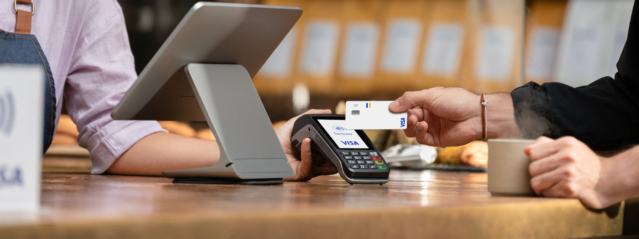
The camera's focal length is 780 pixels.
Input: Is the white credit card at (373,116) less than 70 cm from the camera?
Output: Nope
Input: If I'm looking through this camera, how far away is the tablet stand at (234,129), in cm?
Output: Depth: 101.7 cm.
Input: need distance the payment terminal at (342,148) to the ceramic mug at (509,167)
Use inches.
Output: About 10.8 in, straight-line.
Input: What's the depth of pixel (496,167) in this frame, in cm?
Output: Pixel (496,167) sits about 96.1 cm away.
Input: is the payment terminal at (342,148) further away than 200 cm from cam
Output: Nope
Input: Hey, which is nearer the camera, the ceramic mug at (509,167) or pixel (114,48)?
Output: Going with the ceramic mug at (509,167).
